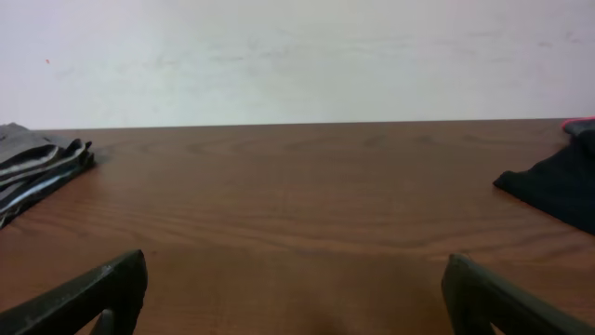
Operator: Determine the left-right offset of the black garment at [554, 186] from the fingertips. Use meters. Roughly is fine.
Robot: 0.31 m right
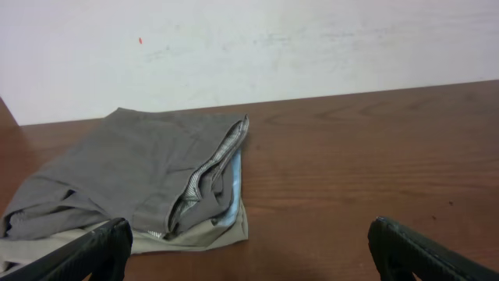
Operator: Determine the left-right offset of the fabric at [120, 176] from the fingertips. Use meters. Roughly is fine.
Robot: 0.15 m left
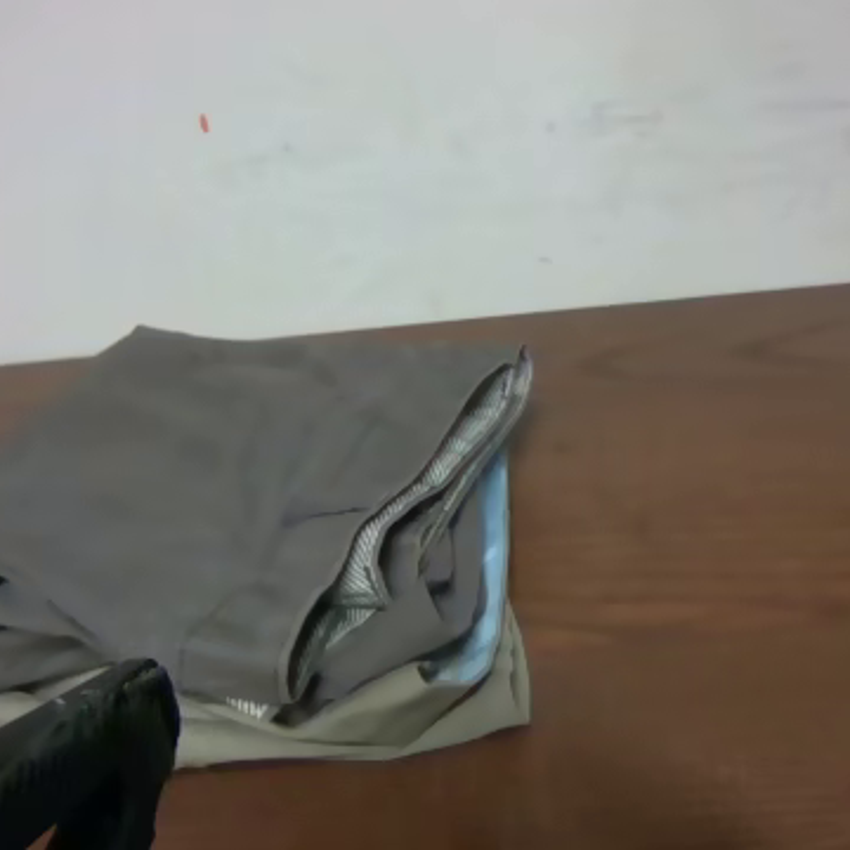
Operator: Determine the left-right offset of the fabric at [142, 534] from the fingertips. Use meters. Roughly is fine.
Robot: 0.15 m left
